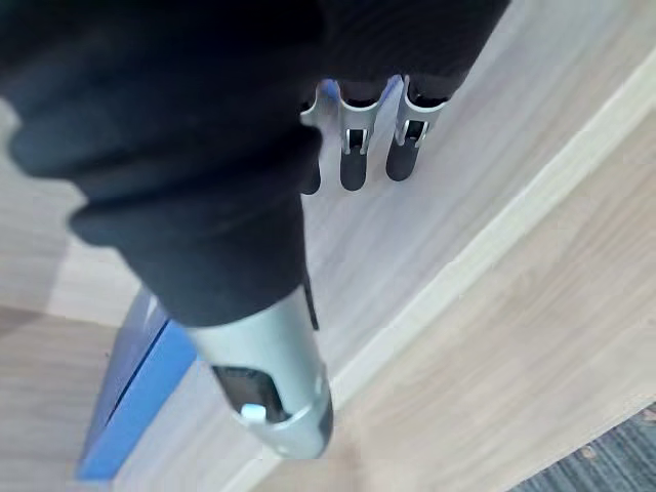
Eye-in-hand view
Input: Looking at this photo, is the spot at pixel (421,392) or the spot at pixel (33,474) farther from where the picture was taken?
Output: the spot at pixel (421,392)
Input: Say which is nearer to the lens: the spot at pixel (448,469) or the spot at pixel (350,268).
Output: the spot at pixel (350,268)
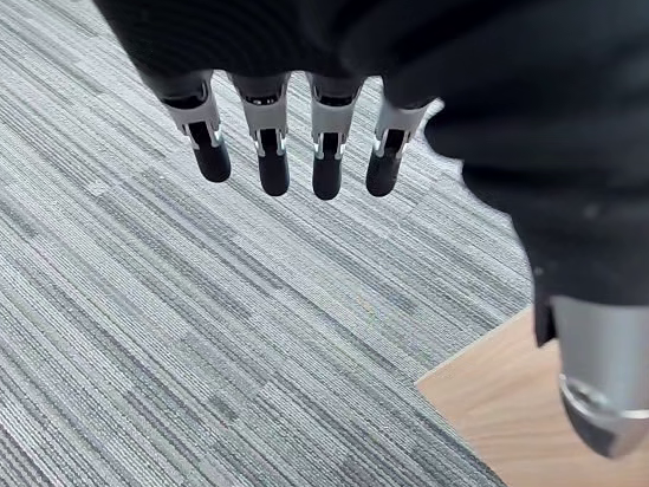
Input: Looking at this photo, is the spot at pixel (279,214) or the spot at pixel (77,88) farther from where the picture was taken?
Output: the spot at pixel (77,88)
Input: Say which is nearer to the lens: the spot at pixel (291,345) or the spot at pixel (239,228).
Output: the spot at pixel (291,345)
